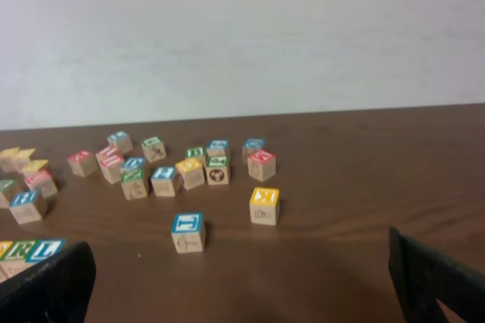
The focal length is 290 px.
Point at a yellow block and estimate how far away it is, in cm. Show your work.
Position in the image: (266, 196)
Opposite edges: (252, 195), (278, 197)
Size in the image = √((278 - 252)² + (197 - 195)²) = 26 px
Actual size ≈ 3.0 cm
Distance = focal length × actual size / size in the image = 290 × 3.0 / 26 = 33.5 cm
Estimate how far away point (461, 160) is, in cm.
41.1
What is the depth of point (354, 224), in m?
0.33
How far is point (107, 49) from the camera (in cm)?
57.3
